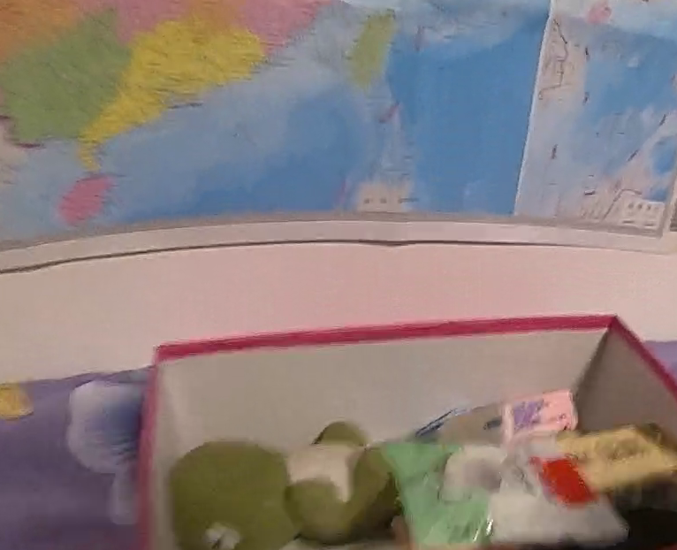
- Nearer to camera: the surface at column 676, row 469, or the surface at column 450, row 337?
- the surface at column 676, row 469
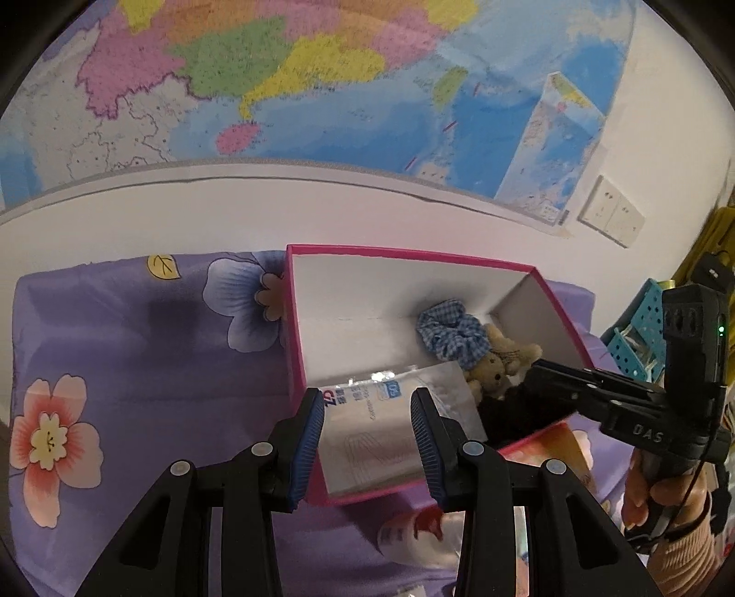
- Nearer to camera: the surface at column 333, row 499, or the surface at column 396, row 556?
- the surface at column 333, row 499
